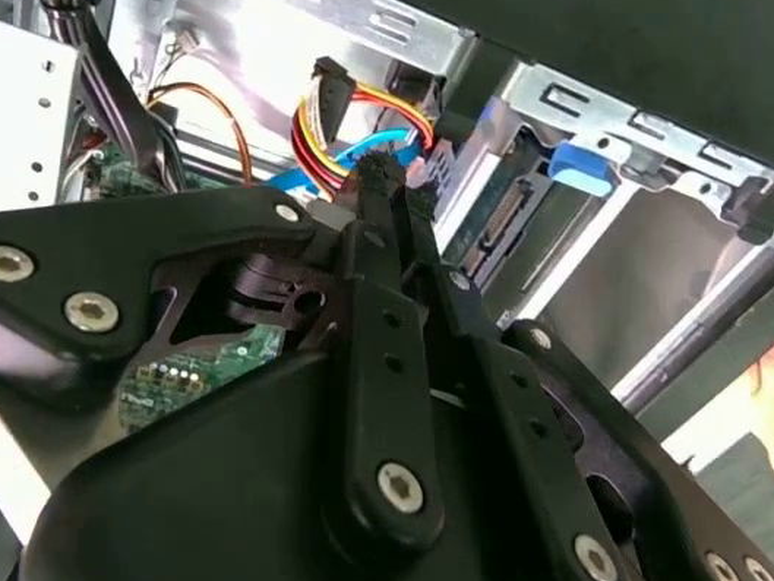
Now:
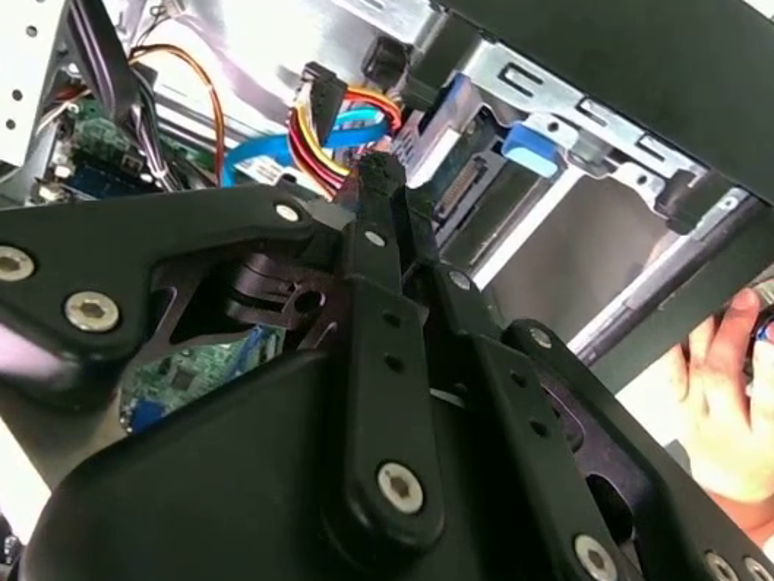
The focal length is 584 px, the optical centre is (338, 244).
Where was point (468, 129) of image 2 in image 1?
[509, 150]
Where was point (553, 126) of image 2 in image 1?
[603, 142]
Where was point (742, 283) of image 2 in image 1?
out of view
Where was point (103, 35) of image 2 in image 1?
[117, 90]
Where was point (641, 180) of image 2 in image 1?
[705, 189]
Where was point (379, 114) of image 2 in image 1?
[410, 134]
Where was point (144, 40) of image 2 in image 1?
[161, 80]
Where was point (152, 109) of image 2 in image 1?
[175, 149]
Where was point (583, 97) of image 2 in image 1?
[635, 111]
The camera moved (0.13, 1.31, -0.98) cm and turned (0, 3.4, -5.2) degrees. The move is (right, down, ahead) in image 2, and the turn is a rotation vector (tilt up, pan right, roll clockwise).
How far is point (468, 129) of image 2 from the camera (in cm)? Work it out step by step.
Same point in image 1: (509, 150)
Lens distortion: small
With the camera's turn undone = (509, 150) rotated by (0, -3.4, 5.2) degrees = (480, 166)
Parallax in y = 166 - 129 = 37 px
Pixels from centre = 166 - 244 = -78 px
Depth = (focal length × move down - pixels from centre × move ahead) / parallax = (584 × 1.31 - (-78) × (-0.98)) / 37 = (765.04 - 76.44) / 37 = 688.6 / 37 = 18.6 cm
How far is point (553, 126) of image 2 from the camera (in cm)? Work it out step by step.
Same point in image 1: (603, 142)
Lens distortion: small
With the camera's turn undone = (603, 142) rotated by (0, -3.4, 5.2) degrees = (570, 167)
Parallax in y = 167 - 126 = 41 px
Pixels from centre = 167 - 244 = -77 px
Depth = (focal length × move down - pixels from centre × move ahead) / parallax = (584 × 1.31 - (-77) × (-0.98)) / 41 = (765.04 - 75.46) / 41 = 689.58 / 41 = 16.8 cm
